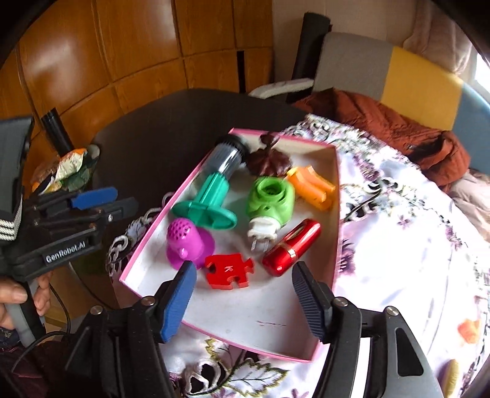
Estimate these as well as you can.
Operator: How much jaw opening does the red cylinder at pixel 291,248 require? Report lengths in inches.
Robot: 1.0 in
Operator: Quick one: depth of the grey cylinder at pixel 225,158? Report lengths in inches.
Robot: 9.4 in
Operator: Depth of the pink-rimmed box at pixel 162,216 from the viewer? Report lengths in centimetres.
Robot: 20.1 cm
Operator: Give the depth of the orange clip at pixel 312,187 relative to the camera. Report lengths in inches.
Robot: 8.4 in
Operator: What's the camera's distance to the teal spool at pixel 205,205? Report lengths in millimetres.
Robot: 192 mm
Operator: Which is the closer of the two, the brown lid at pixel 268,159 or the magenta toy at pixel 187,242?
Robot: The magenta toy
